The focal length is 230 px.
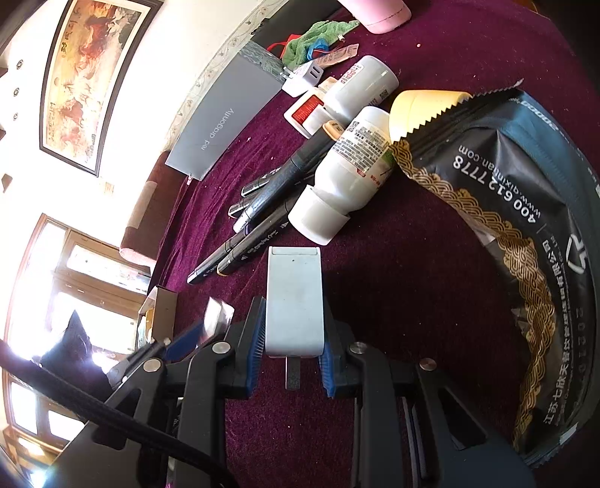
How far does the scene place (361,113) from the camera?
0.335ft

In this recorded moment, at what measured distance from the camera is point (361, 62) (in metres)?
0.117

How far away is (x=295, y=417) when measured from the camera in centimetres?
10.6

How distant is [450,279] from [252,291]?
142 millimetres

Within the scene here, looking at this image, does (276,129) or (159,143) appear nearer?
(276,129)

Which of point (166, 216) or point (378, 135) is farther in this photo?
point (166, 216)

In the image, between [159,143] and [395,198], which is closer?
[395,198]

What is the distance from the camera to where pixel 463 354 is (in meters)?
0.061

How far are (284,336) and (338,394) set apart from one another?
3.0 centimetres

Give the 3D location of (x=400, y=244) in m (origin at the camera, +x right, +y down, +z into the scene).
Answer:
(0.053, -0.001, 0.100)

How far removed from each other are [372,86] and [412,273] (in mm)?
122

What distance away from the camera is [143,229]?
1301 mm

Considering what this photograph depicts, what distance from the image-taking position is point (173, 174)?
1582mm

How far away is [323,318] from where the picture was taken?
8.5 cm

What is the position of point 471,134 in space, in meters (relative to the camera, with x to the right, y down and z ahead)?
(0.055, -0.034, 0.046)

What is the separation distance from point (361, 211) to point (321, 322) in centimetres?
6.9

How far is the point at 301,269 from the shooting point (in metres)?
0.098

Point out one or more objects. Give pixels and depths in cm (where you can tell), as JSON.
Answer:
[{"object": "black snack bag", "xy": [525, 225]}, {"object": "white plug charger", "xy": [294, 300], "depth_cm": 9.0}, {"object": "yellow cap", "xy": [416, 109], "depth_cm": 7.0}]
